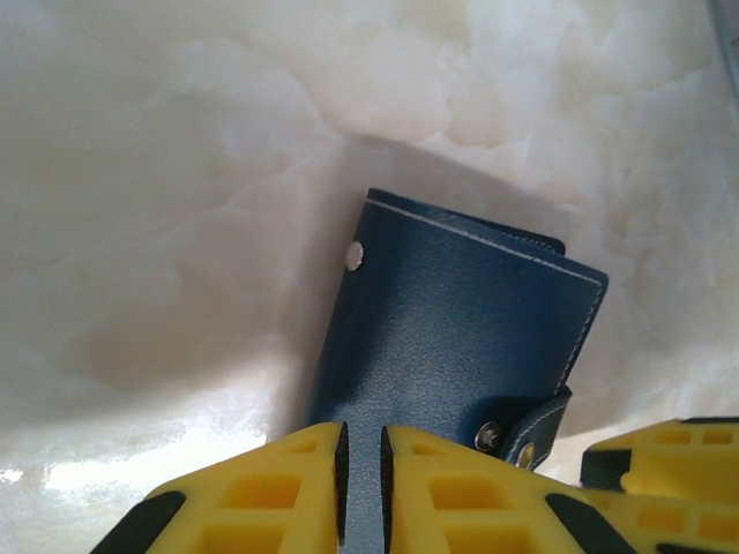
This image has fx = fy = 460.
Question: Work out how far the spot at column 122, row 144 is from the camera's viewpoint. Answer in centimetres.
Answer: 8.7 centimetres

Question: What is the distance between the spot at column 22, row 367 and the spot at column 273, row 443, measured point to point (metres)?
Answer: 0.053 metres

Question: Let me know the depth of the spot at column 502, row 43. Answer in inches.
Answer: 4.7 inches

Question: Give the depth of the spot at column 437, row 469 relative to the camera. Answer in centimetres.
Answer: 7.1 centimetres

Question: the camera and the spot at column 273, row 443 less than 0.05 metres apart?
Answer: no

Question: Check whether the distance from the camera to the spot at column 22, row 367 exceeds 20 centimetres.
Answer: no

